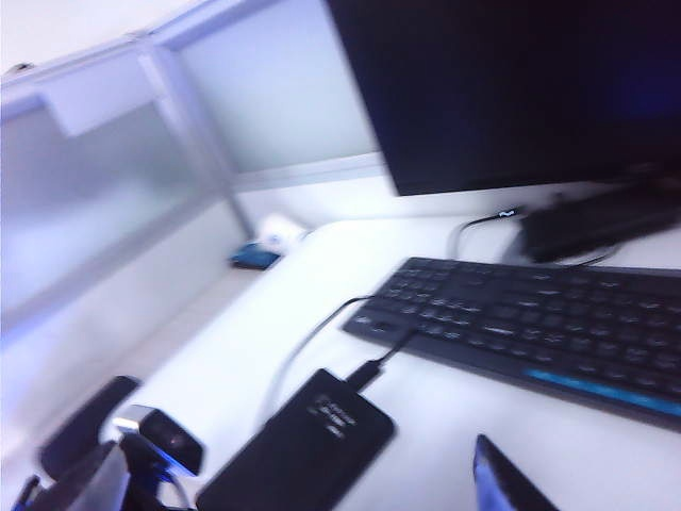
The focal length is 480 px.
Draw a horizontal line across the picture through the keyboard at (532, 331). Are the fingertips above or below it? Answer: below
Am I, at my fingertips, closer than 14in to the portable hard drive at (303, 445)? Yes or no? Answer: yes
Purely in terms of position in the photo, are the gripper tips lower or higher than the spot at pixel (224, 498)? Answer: higher
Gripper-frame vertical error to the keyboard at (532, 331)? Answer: down 18cm
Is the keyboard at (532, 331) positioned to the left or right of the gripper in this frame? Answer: right
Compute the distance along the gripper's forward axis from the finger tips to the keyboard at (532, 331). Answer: 25cm
